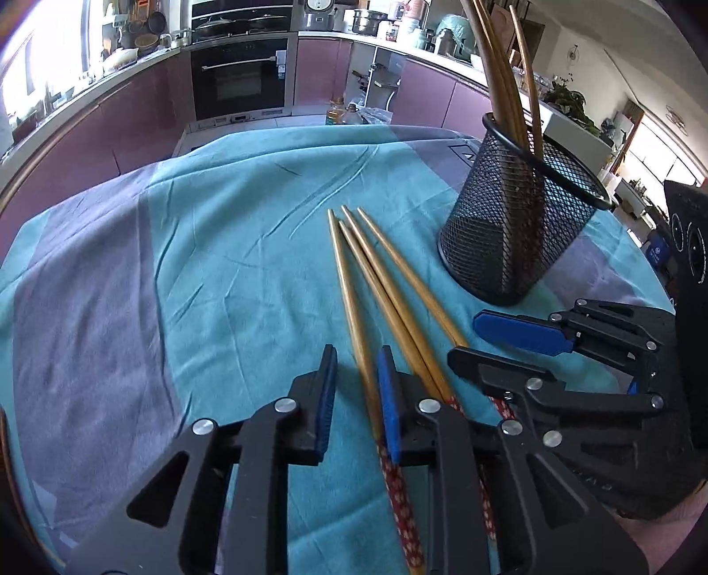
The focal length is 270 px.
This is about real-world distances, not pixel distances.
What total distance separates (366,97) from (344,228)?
5.747ft

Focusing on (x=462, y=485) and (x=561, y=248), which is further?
(x=561, y=248)

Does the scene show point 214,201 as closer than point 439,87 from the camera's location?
Yes

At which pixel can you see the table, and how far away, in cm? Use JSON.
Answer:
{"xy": [133, 288], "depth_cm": 12.6}

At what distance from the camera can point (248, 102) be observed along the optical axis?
1743mm

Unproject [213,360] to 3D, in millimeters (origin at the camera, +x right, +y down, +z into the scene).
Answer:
(-70, 36, 116)

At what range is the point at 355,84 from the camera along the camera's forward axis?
1.56m

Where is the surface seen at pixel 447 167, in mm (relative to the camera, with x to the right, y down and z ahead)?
(97, -126, 259)

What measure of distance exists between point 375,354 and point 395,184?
5.96 inches

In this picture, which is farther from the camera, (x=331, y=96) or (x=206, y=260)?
(x=331, y=96)

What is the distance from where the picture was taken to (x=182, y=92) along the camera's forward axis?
1.37 m

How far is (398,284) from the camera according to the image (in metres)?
0.16

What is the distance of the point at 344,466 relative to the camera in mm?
99

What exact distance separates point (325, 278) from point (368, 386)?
0.07m

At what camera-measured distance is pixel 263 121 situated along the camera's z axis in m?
1.88

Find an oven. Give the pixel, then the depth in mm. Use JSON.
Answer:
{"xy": [241, 78], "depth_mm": 1530}

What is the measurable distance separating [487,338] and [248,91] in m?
2.40

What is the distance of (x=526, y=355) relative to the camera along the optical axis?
5.61 inches

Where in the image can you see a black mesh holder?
(518, 221)

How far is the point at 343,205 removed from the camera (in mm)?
191
